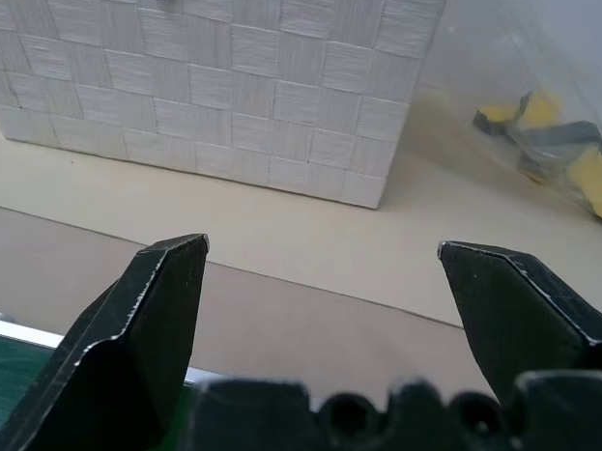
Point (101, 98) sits 25.6 cm from the camera.
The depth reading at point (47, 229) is 22.4 cm.
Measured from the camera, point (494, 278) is 7.8 cm away.
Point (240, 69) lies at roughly 23.4 cm from the camera.
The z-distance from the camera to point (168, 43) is 22.8 cm.
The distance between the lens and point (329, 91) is 23.7 cm.
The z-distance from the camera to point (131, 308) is 6.1 cm.
